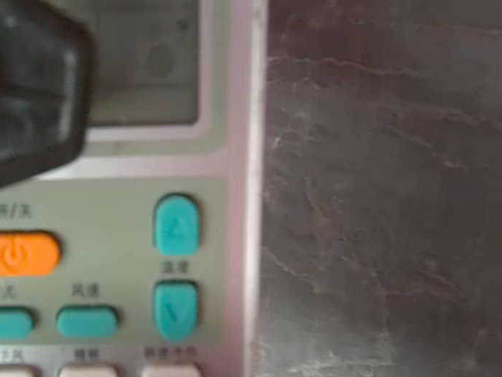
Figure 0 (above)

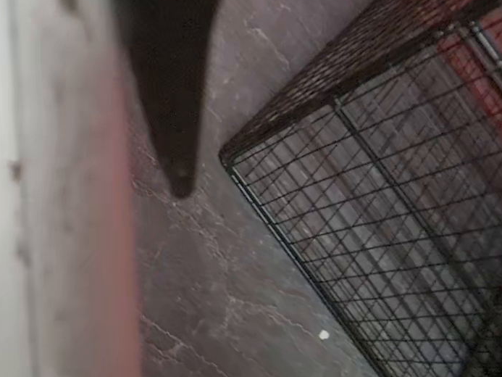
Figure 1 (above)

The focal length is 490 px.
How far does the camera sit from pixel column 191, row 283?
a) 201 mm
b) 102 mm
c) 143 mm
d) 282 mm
d) 282 mm

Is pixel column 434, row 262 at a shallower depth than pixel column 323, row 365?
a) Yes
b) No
b) No

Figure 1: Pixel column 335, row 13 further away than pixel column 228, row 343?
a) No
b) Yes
b) Yes

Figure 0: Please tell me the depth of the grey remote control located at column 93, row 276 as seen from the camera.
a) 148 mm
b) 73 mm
b) 73 mm

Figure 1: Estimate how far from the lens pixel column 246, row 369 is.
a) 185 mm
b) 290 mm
b) 290 mm

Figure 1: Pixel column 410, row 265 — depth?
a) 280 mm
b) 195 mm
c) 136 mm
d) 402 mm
d) 402 mm

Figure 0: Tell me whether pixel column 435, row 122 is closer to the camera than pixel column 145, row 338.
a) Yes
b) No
b) No

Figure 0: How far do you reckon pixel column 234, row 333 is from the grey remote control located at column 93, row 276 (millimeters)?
24 mm

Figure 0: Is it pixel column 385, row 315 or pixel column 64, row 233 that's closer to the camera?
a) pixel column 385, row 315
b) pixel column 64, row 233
b) pixel column 64, row 233

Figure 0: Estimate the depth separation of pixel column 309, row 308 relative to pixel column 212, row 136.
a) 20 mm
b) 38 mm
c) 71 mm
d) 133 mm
d) 133 mm

